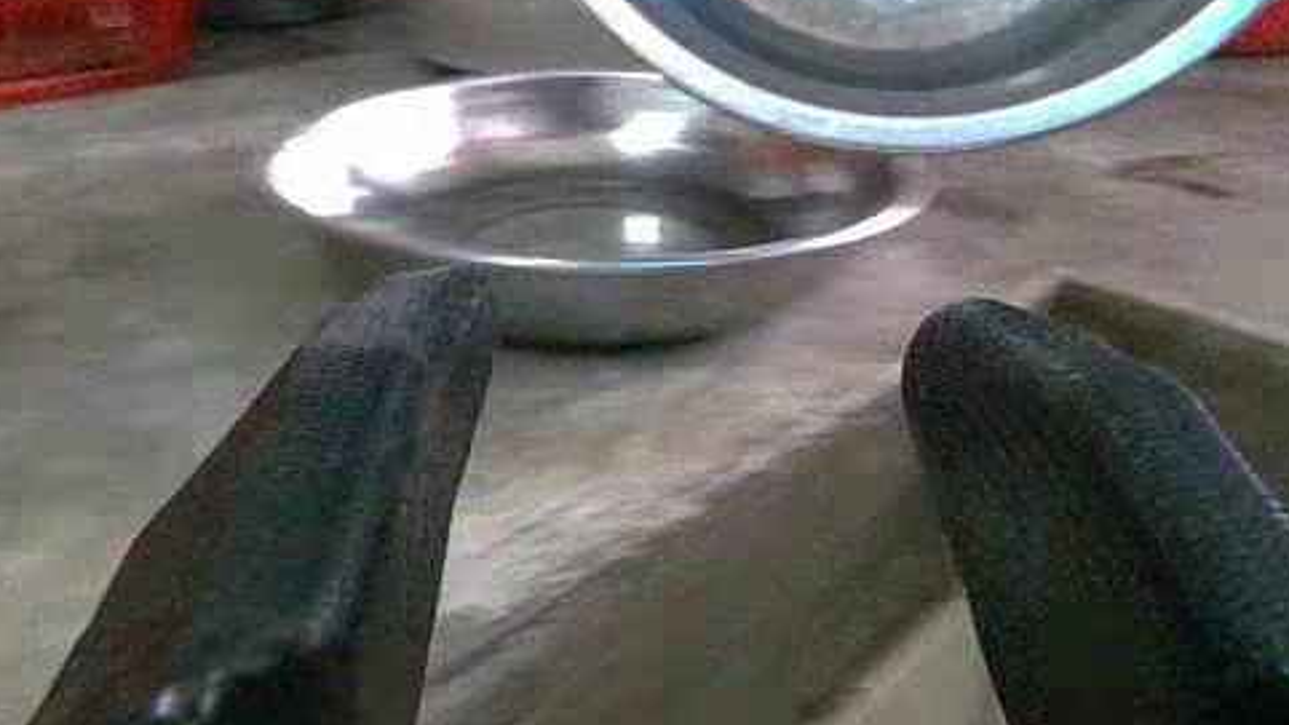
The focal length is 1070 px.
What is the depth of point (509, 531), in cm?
18.1
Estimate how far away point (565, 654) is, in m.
0.172
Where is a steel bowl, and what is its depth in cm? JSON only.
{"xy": [629, 215], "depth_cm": 30.9}
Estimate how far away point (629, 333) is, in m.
0.231
